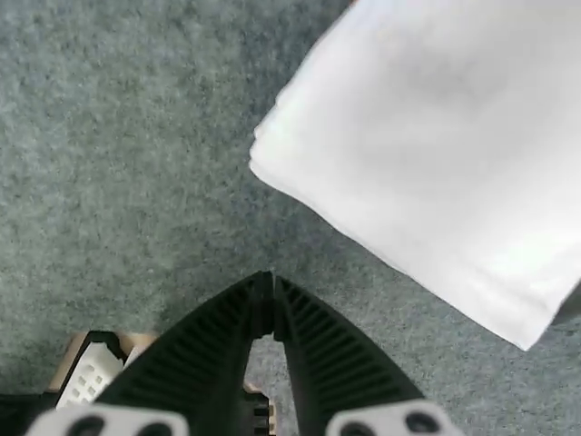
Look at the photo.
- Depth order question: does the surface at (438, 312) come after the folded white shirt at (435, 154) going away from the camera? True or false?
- true
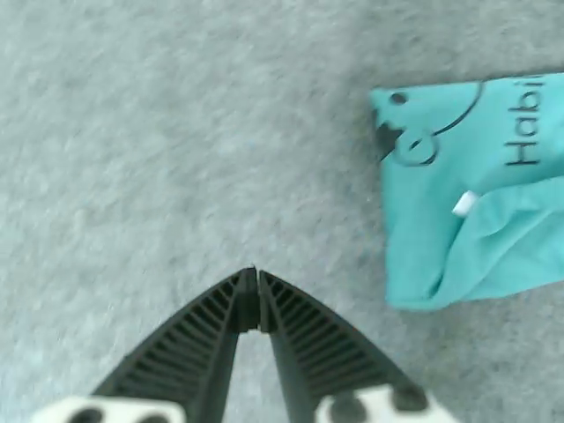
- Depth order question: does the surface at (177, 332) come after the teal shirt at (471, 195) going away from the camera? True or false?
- false
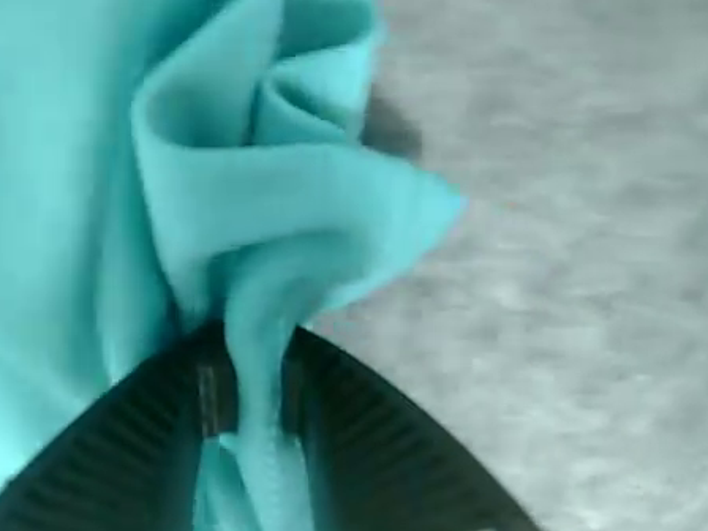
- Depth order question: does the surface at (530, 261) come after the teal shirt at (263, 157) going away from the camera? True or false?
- true
